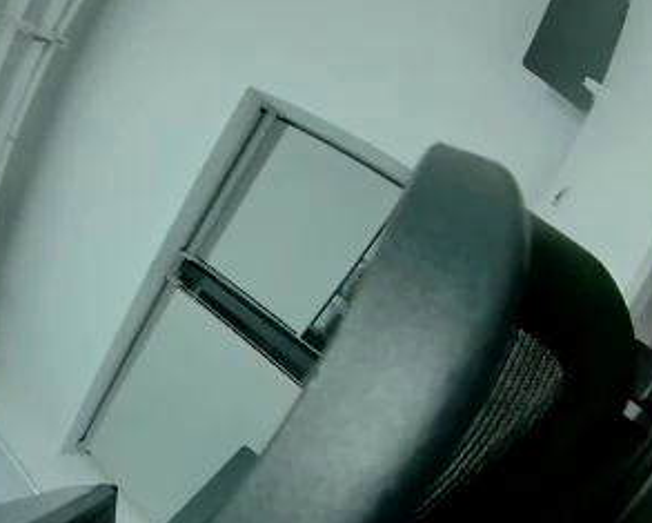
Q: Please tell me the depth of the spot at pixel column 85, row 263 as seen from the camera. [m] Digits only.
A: 1.29
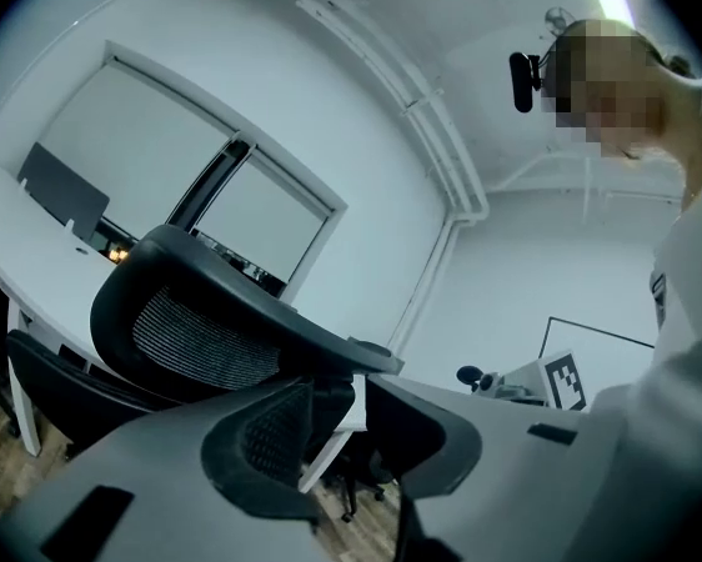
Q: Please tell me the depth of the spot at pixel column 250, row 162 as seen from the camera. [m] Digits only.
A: 0.98
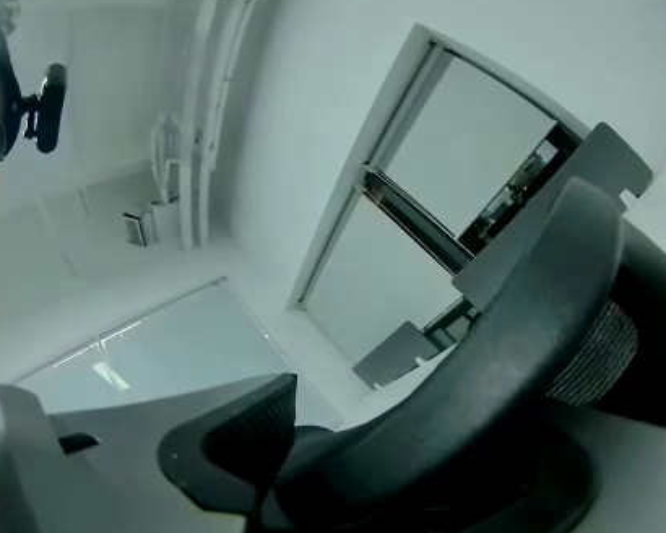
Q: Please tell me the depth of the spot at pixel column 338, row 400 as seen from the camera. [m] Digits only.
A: 1.80
